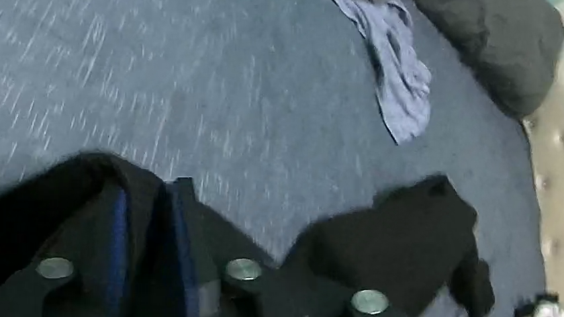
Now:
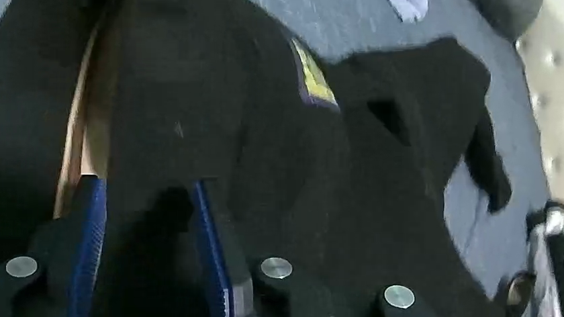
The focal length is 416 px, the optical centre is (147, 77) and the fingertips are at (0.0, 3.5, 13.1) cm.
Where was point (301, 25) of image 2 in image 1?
[264, 203]
